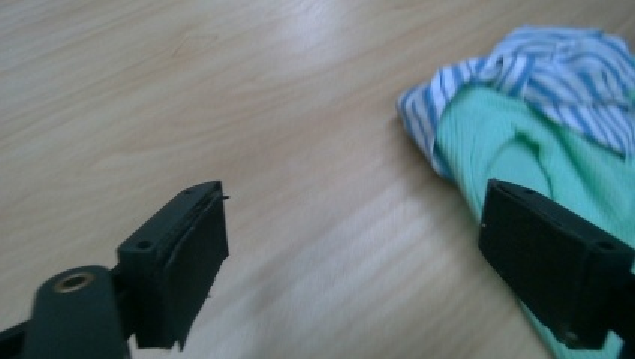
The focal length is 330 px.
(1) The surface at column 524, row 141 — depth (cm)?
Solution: 16.1cm.
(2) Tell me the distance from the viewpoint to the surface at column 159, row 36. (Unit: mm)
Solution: 215mm.
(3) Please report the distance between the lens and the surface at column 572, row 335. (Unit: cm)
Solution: 6.6cm.
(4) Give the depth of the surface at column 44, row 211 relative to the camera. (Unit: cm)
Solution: 15.8cm.
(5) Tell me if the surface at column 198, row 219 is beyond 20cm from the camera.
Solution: No.
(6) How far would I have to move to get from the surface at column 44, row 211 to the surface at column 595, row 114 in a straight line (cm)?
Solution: 27.9cm.
